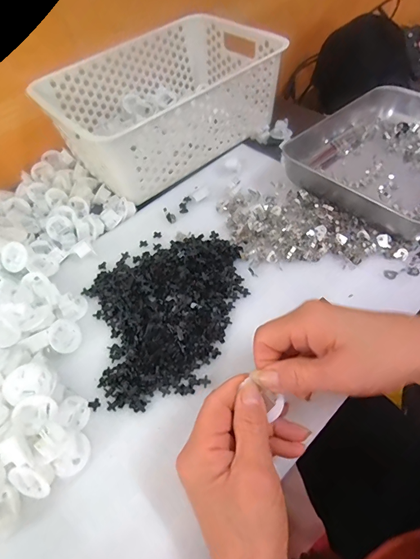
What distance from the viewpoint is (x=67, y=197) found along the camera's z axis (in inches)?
18.29

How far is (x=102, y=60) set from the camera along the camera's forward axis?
0.509 metres

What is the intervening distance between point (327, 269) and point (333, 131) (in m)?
0.255

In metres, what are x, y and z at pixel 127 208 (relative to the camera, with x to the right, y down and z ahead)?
(-0.104, -0.089, 0.439)

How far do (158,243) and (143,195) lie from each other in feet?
0.278

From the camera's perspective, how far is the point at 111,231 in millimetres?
431

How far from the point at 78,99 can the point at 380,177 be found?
1.438 feet

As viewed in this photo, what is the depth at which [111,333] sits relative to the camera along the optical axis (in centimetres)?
34.3

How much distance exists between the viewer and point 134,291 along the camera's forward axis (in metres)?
0.361

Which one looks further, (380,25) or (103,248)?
(380,25)

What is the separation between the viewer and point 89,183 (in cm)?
47.5

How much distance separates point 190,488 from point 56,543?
0.425 feet

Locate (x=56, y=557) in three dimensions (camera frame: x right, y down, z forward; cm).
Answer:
(-11.1, 20.1, 25.2)

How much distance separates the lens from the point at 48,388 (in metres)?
0.297

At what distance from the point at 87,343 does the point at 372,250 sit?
31.1 cm

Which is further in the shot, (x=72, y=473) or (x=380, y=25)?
(x=380, y=25)

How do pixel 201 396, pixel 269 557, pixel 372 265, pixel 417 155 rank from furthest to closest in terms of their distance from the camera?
pixel 417 155
pixel 372 265
pixel 201 396
pixel 269 557

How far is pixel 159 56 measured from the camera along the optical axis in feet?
1.838

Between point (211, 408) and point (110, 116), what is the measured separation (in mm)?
498

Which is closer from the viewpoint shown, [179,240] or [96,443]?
[96,443]

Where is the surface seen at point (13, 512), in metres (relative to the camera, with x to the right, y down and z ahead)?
(-0.146, 0.174, 0.259)

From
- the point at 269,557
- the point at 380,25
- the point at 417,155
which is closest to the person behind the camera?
the point at 269,557

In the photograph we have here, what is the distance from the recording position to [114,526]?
0.259 metres
